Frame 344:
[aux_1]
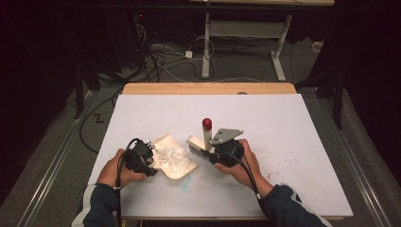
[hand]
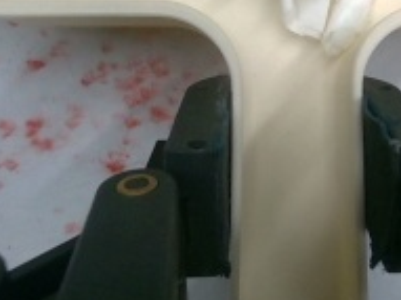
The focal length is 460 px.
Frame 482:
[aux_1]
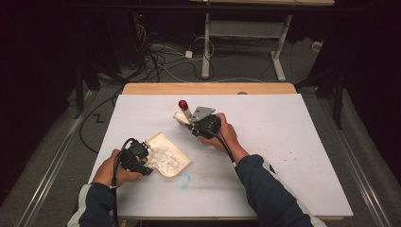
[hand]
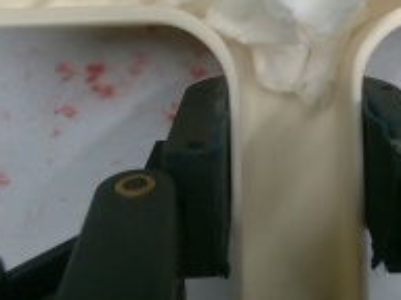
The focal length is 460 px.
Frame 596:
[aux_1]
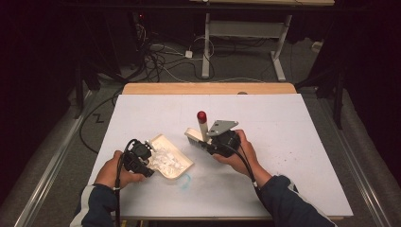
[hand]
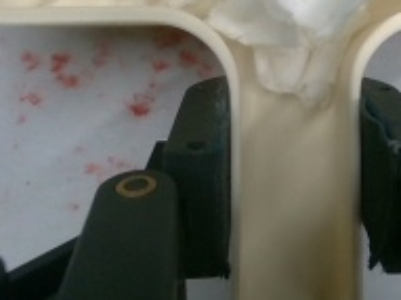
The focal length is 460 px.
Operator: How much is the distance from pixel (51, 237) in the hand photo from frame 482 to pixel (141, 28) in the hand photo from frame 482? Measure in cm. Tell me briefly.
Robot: 5.4 centimetres or so.
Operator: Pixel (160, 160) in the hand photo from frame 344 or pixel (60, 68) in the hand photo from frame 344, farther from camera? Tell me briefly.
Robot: My answer is pixel (60, 68) in the hand photo from frame 344.
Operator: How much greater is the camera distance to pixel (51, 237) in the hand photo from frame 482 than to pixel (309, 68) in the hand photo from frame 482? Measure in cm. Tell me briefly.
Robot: by 2.7 centimetres
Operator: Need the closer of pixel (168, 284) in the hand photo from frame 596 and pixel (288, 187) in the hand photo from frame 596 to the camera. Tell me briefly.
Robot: Pixel (168, 284) in the hand photo from frame 596, I think.
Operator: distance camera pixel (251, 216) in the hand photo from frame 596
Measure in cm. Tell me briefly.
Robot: Looks like 9.5 centimetres.
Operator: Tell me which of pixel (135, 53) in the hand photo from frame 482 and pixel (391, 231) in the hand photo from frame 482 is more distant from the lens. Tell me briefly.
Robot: Pixel (135, 53) in the hand photo from frame 482 is the farther one.
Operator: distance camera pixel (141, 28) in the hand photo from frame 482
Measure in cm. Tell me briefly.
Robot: Around 10.6 centimetres.
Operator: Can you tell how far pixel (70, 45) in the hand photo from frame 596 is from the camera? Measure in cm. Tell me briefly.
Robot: That's 11.2 centimetres.
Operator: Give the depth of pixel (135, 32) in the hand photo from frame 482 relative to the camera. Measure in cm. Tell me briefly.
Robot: It's roughly 10.6 centimetres from the lens.
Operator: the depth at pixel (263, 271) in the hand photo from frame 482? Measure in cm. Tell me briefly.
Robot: Roughly 9.5 centimetres from the viewpoint.
